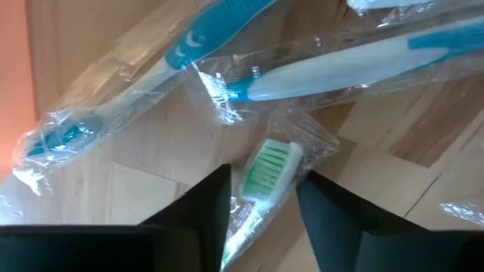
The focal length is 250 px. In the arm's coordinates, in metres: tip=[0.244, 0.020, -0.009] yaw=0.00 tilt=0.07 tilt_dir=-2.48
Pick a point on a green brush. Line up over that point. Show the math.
Green brush: pixel (264, 177)
Going straight down, the gripper lands at: (266, 180)
Gap right in the picture ≈ -0.001 m
Gap up in the picture ≈ 0.008 m
Picture right, in the arm's axes = (cos(yaw), sin(yaw)) = (cos(0.00), sin(0.00)) = (1.000, 0.000)
Picture up, in the arm's axes = (-sin(yaw), cos(yaw)) = (0.000, 1.000)
Move = gap right × picture right + gap up × picture up = -0.001 × (1.000, 0.000) + 0.008 × (0.000, 1.000) = (-0.001, 0.008) m
Goal = tip + move = (0.244, 0.020) + (-0.001, 0.008) = (0.243, 0.028) m
Distance to move = √((-0.001)² + 0.008²) = 0.008 m
Lined up before moving (within 0.02 m)? 0.008 < 0.02, so yes
